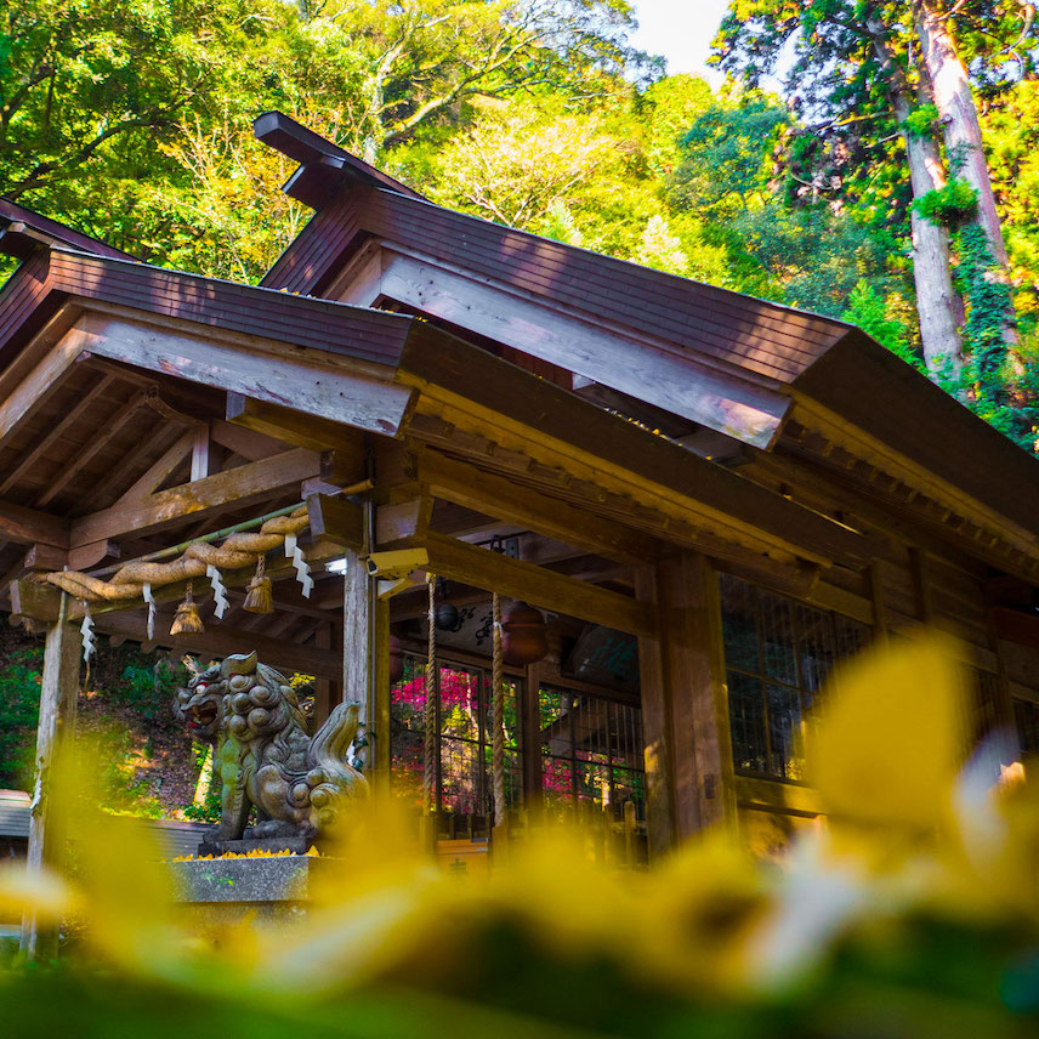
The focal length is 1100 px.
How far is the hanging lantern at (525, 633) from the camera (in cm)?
666.4
